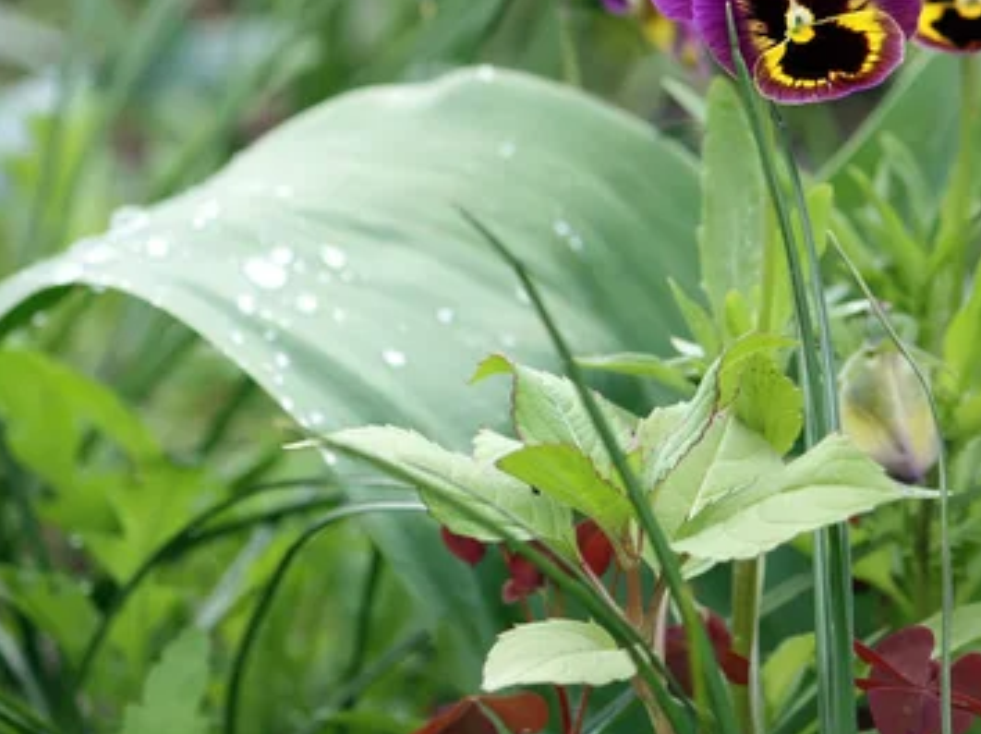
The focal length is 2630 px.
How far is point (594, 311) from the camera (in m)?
0.535
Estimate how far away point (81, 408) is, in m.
0.592
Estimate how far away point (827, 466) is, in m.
0.402
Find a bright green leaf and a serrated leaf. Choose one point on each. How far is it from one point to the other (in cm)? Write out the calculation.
Bright green leaf: at (555, 655), depth ≈ 40.4 cm
Serrated leaf: at (791, 502), depth ≈ 40.0 cm
Difference in the image plane ≈ 4.3 cm
Depth difference = 40.4 - 40.0 = 0.4 cm
Straight-line distance = sqrt(difference in the image plane^2 + depth difference^2) = sqrt(4.3^2 + 0.4^2) = 4.3 cm
